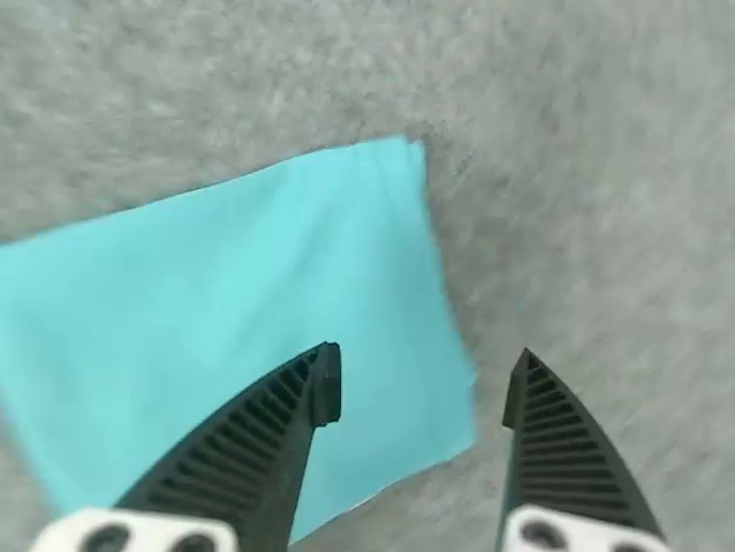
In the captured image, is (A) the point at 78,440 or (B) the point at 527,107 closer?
(A) the point at 78,440

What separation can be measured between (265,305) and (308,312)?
0.060ft

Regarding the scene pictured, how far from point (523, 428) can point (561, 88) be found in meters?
0.199

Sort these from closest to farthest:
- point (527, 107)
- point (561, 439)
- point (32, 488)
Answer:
point (561, 439), point (32, 488), point (527, 107)

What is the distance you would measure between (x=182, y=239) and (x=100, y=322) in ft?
0.146

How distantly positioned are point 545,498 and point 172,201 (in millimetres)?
177

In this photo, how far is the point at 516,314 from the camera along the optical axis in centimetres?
25.0

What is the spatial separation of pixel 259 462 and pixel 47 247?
154 millimetres

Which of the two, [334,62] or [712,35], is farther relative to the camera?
[712,35]

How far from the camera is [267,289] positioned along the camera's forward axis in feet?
0.721

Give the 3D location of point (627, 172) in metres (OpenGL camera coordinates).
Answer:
(0.131, 0.052, -0.260)

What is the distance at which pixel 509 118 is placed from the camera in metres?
0.242

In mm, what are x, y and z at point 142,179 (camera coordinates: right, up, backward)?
(-88, 38, -205)

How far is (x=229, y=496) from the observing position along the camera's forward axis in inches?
3.27

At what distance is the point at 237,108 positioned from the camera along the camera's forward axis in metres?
0.212

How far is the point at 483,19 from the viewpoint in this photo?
23.6 centimetres

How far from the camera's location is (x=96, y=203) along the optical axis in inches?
7.94

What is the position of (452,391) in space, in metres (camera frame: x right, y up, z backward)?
(0.040, -0.054, -0.244)

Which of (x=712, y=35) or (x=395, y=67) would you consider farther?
(x=712, y=35)

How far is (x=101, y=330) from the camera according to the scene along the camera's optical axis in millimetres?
206

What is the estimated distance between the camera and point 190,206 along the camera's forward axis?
210 mm

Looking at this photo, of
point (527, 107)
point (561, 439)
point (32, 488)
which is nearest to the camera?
point (561, 439)

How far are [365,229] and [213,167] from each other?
68 millimetres
